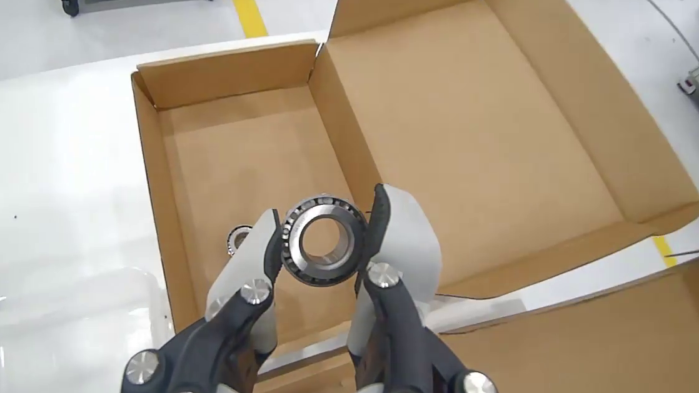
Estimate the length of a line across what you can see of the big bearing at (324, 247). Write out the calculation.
True span: about 3.7 cm
Endpoints: (324, 195), (324, 287)
Apparent span = 287 - 195 = 92 px
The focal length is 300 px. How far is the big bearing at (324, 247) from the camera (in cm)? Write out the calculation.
Depth = focal length * true span / apparent span = 300 * 3.7 / 92 = 12.1 cm
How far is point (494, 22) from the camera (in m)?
0.332
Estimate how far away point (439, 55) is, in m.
0.328
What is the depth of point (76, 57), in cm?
106.6
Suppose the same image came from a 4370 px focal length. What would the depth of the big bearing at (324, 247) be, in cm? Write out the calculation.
Depth = focal length * true span / apparent span = 4370 * 3.7 / 92 = 175.8 cm
